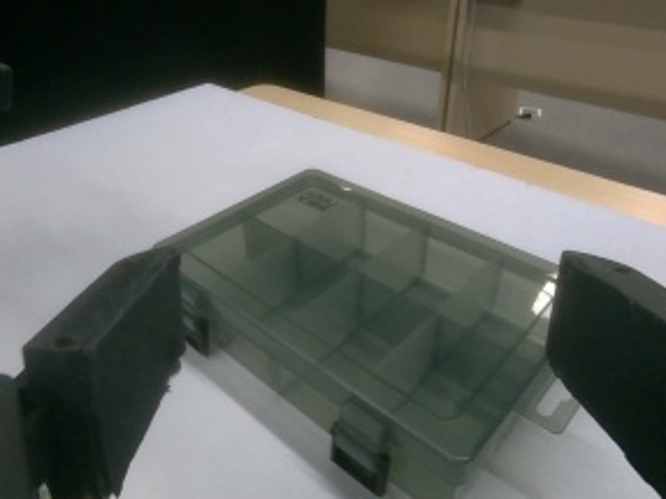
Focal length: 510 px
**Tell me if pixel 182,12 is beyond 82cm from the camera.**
Yes.

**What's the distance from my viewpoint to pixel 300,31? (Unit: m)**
The camera is 1.390m from pixel 300,31.

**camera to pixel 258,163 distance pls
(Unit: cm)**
Somewhere near 46.5cm.

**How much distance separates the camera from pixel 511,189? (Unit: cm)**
42.3cm, roughly.

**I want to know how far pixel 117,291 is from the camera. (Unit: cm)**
Estimated at 7.6cm.

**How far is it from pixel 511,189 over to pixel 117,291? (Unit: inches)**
15.6in or so.

